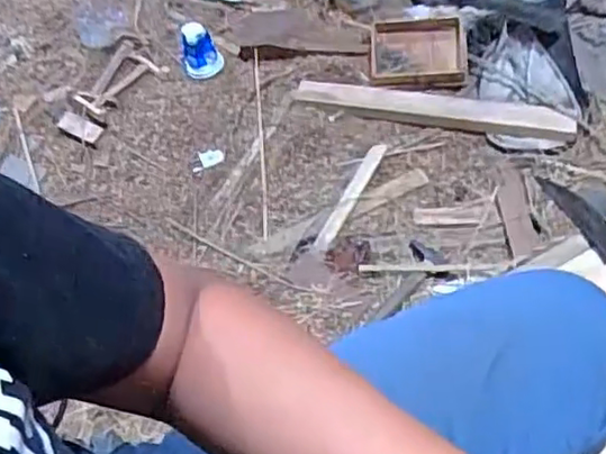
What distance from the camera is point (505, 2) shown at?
122.1cm

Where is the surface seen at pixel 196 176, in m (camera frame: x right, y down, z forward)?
(-0.173, -0.081, 1.175)

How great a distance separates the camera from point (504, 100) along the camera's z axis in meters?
1.17

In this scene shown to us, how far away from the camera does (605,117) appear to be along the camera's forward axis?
1146 millimetres

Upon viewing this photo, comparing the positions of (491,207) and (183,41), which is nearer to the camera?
(491,207)

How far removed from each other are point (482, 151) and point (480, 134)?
1.16 inches

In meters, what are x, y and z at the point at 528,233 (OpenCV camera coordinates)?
(0.338, 0.009, 1.076)

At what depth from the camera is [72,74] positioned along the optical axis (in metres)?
1.29

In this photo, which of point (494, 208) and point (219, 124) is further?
point (219, 124)

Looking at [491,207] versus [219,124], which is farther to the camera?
[219,124]

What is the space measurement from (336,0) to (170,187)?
1.513 ft

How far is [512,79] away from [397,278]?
39.1 cm

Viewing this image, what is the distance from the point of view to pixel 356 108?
1.21 m

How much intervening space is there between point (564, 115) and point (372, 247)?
14.97 inches

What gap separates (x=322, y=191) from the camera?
3.795 feet

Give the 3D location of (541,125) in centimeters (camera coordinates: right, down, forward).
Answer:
(38.2, -16.3, 114.9)

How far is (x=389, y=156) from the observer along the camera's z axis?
117.5 centimetres

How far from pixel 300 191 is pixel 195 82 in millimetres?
288

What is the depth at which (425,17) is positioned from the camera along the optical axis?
49.14 inches

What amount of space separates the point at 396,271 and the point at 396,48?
0.41m

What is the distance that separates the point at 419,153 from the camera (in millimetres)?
1176
